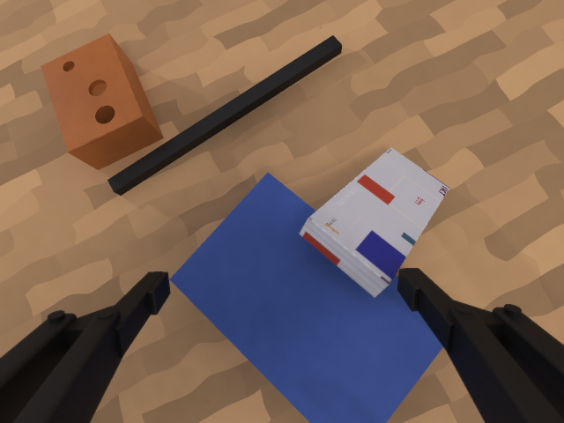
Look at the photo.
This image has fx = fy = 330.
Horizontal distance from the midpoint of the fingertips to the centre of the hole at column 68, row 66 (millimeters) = 211
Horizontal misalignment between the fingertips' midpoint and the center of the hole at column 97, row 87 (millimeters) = 181
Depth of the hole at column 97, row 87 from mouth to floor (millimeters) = 3
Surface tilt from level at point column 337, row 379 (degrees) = 0
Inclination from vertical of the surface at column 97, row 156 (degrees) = 0
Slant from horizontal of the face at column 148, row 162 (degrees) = 1
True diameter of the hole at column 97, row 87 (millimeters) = 13
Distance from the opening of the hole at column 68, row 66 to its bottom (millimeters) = 5
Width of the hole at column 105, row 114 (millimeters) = 13
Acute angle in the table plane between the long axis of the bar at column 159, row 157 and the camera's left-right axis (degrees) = 34
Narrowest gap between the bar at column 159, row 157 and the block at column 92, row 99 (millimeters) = 10
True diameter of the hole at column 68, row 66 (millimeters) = 8
